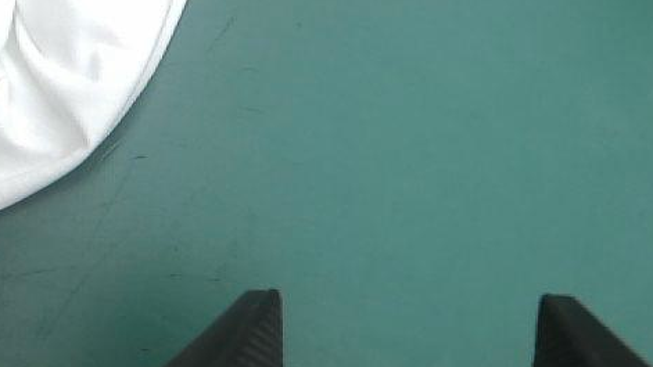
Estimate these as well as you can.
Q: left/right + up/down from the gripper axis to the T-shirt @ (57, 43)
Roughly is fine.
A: I'd say 16 centimetres left and 1 centimetre up.
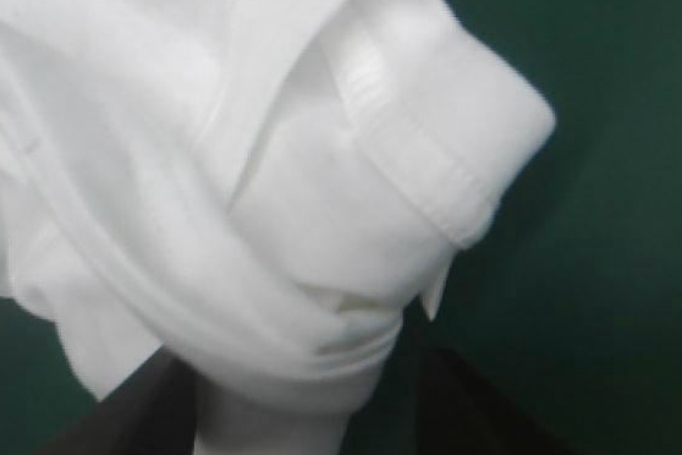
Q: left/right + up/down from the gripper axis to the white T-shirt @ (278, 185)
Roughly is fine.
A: I'd say 1 centimetre left and 4 centimetres up.
